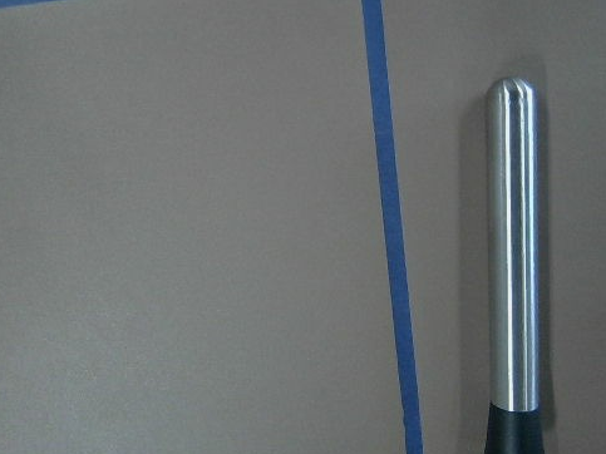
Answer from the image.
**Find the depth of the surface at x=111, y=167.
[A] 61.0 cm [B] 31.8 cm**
B

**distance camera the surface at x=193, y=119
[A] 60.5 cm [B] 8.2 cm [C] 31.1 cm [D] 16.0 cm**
C

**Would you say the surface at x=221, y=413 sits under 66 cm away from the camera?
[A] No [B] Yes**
B

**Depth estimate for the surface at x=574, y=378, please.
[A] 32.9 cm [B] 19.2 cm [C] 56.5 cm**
A

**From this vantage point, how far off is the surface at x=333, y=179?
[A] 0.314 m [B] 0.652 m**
A

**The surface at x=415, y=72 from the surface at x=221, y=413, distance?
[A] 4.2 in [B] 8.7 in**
B

